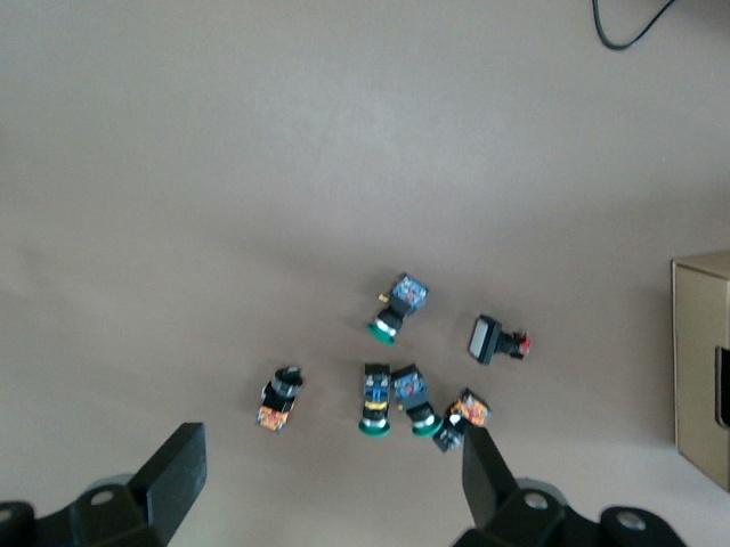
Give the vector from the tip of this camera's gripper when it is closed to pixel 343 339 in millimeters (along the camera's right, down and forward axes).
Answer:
(-18, 16, 360)

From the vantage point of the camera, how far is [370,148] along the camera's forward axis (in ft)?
1.578

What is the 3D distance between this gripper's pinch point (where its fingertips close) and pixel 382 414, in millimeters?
365

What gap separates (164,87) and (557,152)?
430 mm

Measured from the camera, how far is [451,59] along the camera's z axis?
46.3 cm

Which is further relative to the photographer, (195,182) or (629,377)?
(629,377)

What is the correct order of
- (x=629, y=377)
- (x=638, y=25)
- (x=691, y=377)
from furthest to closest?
(x=629, y=377)
(x=691, y=377)
(x=638, y=25)

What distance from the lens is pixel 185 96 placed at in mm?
471

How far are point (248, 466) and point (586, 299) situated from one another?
464 mm

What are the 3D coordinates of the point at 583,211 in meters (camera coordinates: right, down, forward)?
(0.242, -0.072, 0.494)

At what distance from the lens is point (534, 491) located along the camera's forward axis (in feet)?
0.350

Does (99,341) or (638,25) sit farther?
(99,341)

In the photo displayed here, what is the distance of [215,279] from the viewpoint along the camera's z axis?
20.09 inches

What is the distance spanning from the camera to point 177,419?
0.545 m

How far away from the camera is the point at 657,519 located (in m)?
0.097

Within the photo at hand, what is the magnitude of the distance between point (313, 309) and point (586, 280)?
32.0 cm

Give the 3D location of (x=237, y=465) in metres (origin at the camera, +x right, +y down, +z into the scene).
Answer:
(-0.165, 0.242, 0.558)

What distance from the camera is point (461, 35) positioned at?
0.459 metres

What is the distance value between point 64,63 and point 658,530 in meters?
0.604

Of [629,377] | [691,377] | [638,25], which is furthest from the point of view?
[629,377]

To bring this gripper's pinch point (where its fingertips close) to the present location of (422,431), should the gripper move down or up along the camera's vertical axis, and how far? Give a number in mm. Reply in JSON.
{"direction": "down", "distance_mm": 124}

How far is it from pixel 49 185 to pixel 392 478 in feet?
1.753

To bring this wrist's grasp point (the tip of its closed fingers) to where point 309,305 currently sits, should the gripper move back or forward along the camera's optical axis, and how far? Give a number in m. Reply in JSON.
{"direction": "forward", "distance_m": 0.352}

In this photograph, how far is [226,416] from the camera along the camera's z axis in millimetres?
544

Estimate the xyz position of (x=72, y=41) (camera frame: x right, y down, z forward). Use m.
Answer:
(-0.311, -0.247, 0.461)

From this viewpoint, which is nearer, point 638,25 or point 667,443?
point 638,25

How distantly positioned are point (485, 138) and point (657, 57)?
19.8 centimetres
